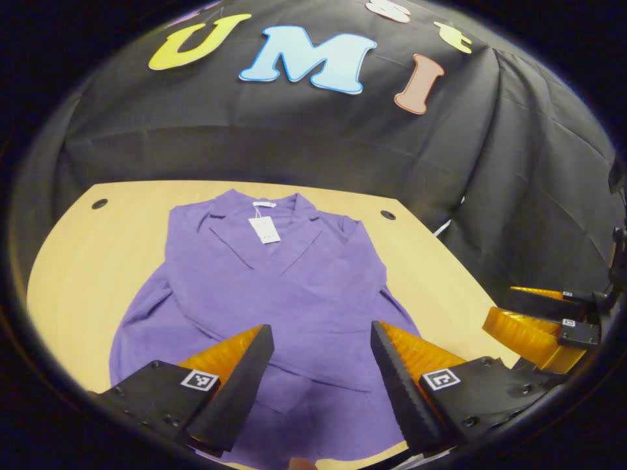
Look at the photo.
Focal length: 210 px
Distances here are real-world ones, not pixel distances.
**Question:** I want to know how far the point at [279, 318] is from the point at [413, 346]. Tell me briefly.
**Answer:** Just about 201 millimetres.

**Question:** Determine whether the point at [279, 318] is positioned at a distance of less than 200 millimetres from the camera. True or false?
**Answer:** false

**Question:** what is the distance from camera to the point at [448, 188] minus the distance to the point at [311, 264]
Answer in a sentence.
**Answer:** The point at [448, 188] sits 369 millimetres further back.

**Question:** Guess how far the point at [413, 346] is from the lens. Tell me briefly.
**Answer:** 92 millimetres or so.

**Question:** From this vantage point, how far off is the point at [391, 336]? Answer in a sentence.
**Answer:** The camera is 109 millimetres from the point at [391, 336].

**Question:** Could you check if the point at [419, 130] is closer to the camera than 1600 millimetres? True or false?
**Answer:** true

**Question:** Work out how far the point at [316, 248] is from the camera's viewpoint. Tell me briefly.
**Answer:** Around 441 millimetres.

